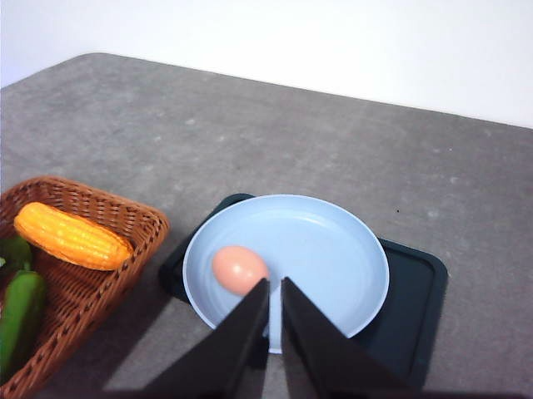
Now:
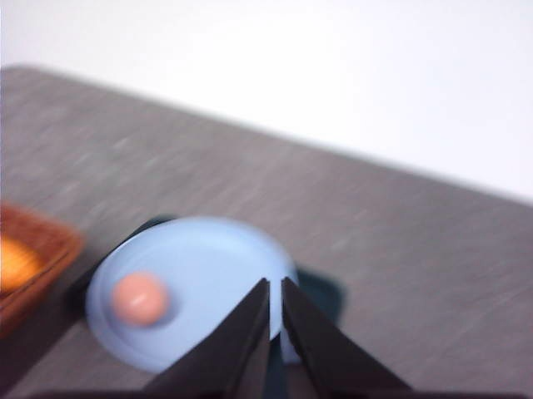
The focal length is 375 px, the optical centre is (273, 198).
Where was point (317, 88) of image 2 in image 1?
[394, 39]
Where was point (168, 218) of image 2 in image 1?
[246, 194]
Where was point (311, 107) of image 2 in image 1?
[388, 62]
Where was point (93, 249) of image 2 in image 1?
[176, 229]
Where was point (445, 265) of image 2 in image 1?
out of view
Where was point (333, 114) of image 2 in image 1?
[414, 66]
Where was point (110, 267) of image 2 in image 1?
[196, 248]
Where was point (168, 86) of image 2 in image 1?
[231, 57]
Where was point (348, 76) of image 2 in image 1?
[431, 20]
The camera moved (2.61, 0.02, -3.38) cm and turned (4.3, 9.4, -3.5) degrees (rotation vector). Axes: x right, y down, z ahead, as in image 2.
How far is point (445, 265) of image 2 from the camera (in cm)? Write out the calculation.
Match in image 1: out of view, so can't triangulate
Depth by eye ≈ 50.5 cm
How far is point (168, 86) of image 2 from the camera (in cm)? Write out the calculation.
Match in image 1: (231, 57)
Lens distortion: small
With the camera's turn undone = (231, 57) rotated by (-4.3, -9.4, 3.5) degrees = (177, 80)
Parallax in x = 177 - 168 = 9 px, too small to triangulate
Depth by eye ≈ 81.1 cm
